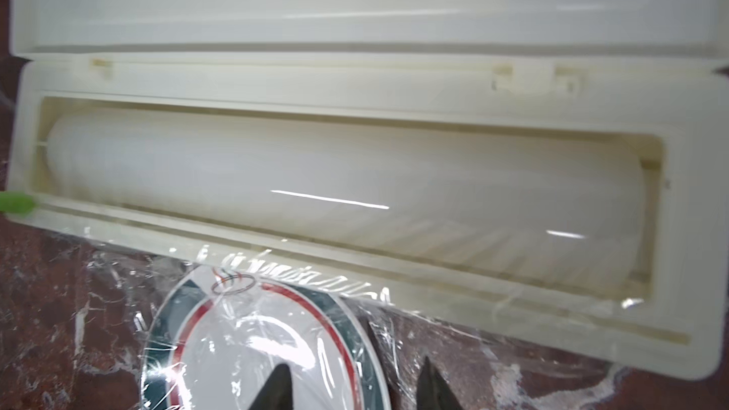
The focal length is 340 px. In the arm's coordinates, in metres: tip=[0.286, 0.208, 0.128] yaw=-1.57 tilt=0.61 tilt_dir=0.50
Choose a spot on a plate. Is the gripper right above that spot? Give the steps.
Plate: pixel (237, 324)
Going straight down, the gripper lands at: (391, 322)
Gap right in the image ≈ -0.126 m
Gap up in the image ≈ -0.033 m
Image right, in the arm's axes = (cos(yaw), sin(yaw)) = (cos(-1.57), sin(-1.57)) = (0.001, -1.000)
Image up, in the arm's axes = (-sin(yaw), cos(yaw)) = (1.000, 0.001)
Move = gap right × image right + gap up × image up = -0.126 × (0.001, -1.000) + (-0.033) × (1.000, 0.001) = (-0.033, 0.126) m
Target = tip + move = (0.286, 0.208) + (-0.033, 0.126) = (0.253, 0.334) m
Distance to move = √((-0.033)² + 0.126²) = 0.130 m
Lined up (within 0.02 m)? 0.130 ≥ 0.02, so no
